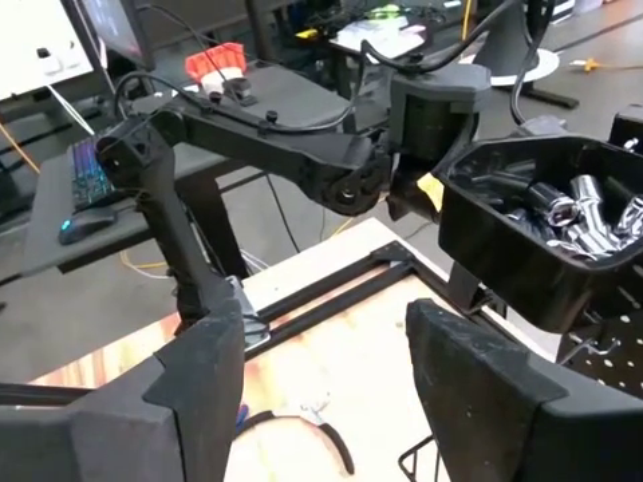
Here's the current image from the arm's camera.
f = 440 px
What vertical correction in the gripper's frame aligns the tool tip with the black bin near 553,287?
You'd move 2.5 centimeters down.
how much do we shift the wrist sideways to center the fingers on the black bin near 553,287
10.1 centimeters to the right, more or less.
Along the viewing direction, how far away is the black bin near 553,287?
It's roughly 18.0 centimeters from the lens.
